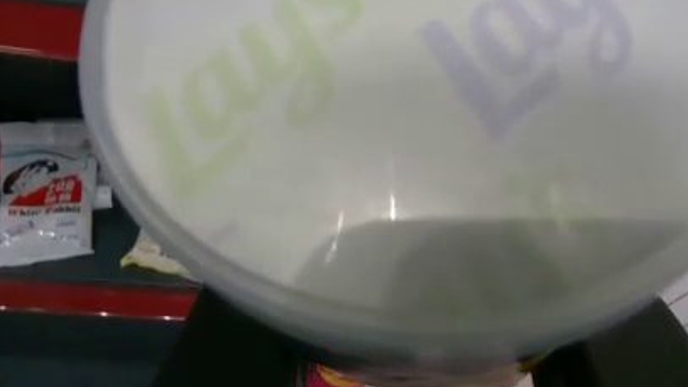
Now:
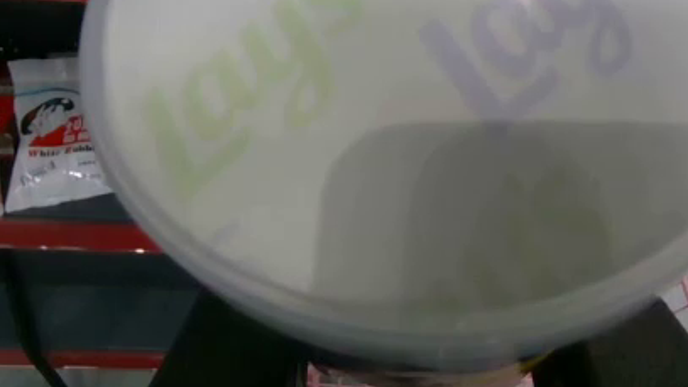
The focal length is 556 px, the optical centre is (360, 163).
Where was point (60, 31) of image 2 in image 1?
[51, 97]
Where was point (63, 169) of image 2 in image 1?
[40, 230]
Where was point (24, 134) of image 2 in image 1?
[5, 193]
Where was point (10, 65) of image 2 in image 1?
[0, 127]
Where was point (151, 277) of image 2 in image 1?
[106, 349]
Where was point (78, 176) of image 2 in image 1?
[55, 237]
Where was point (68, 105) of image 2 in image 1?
[52, 167]
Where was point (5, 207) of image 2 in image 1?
out of view
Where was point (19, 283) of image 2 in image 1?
out of view
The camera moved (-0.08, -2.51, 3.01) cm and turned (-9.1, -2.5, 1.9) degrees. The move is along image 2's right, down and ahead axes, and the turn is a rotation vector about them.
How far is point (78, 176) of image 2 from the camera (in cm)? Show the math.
In image 1: (55, 237)
Lens distortion: small
Corrected for the turn = (55, 237) rotated by (9.1, 2.5, -1.9) degrees = (90, 157)
Parallax in y = 157 - 176 = -19 px
Pixels from centre = 157 - 163 = -6 px
Depth = (focal length × move down - pixels from centre × move ahead) / parallax = (556 × (-2.51) - (-6) × 3.01) / (-19) = (-1395.56 - (-18.06)) / (-19) = -1377.5 / (-19) = 72.5 cm
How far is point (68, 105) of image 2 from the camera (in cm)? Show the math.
In image 1: (52, 167)
Lens distortion: small
Corrected for the turn = (52, 167) rotated by (9.1, 2.5, -1.9) degrees = (79, 89)
Parallax in y = 89 - 105 = -16 px
Pixels from centre = 89 - 163 = -74 px
Depth = (focal length × move down - pixels from centre × move ahead) / parallax = (556 × (-2.51) - (-74) × 3.01) / (-16) = (-1395.56 - (-222.74)) / (-16) = -1172.82 / (-16) = 73.3 cm
